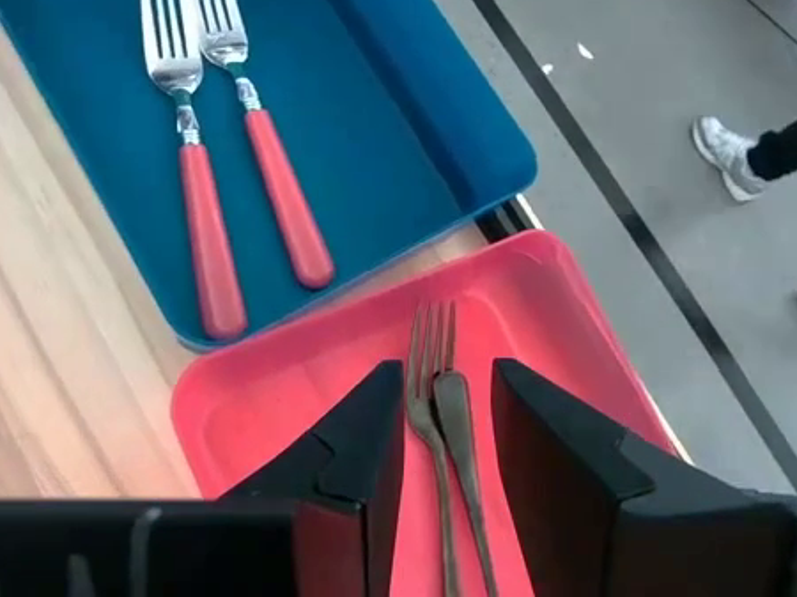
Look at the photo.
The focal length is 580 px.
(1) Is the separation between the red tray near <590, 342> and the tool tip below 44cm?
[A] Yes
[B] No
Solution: A
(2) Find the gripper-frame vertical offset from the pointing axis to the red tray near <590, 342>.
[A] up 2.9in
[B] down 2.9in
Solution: B
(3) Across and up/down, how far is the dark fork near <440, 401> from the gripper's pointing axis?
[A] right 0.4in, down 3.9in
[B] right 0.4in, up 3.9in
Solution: A
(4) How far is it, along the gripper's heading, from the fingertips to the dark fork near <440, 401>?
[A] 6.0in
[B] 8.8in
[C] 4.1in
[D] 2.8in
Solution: A
